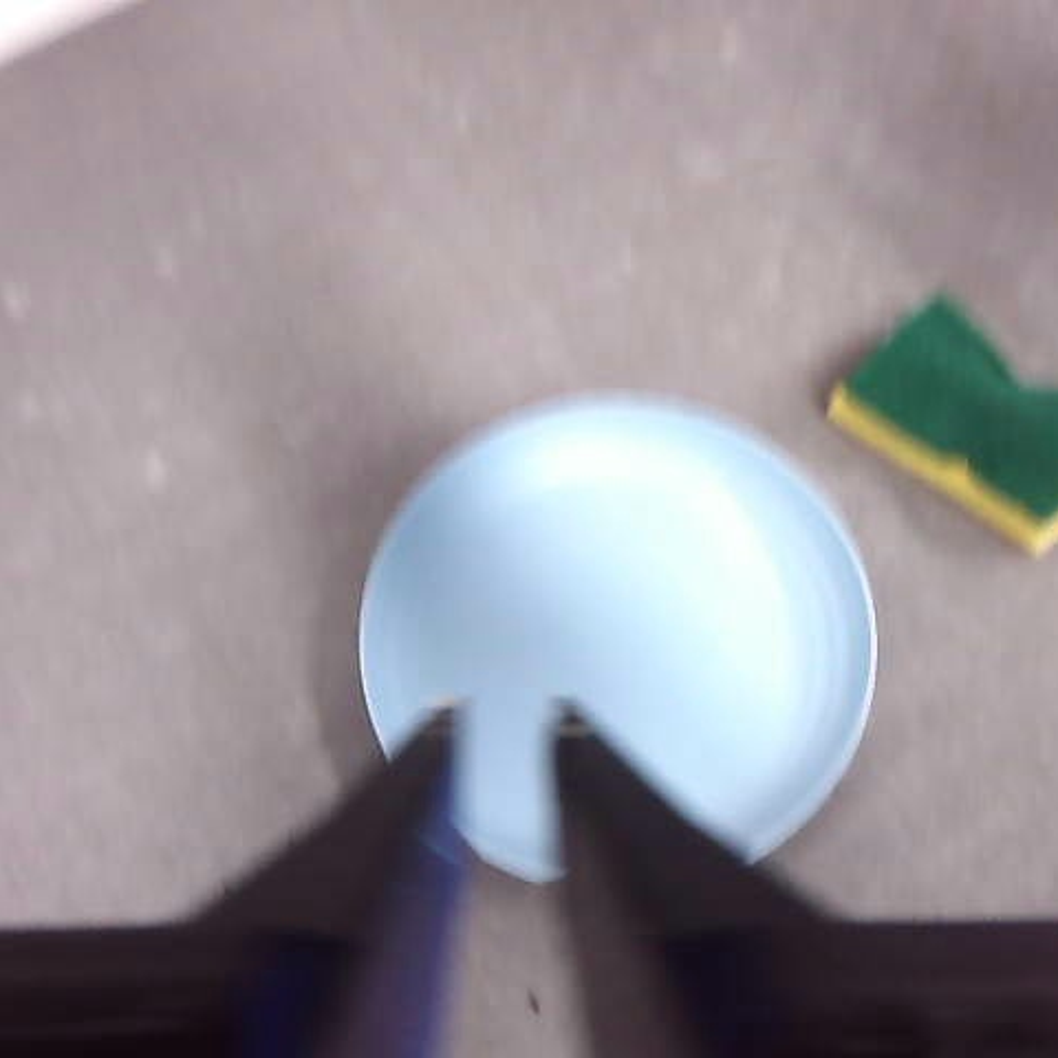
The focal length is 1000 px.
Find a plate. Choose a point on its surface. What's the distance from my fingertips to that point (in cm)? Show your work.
Where the fingertips would meet: pixel (513, 770), depth ~ 12.3 cm
Plate: pixel (620, 631), depth ~ 41.4 cm
Ahead = object depth - fingertip depth = 41.4 - 12.3 = 29.1 cm
Right of the fingertips ~ 4.6 cm
Down from the fingertips ~ 1.2 cm
Straight-line distance = sqrt(ahead**2 + right**2 + down**2) = sqrt(29.1**2 + 4.6**2 + 1.2**2) = 29.5 cm
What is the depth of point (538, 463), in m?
0.44
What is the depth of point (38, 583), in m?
0.46
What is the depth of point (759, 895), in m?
0.08
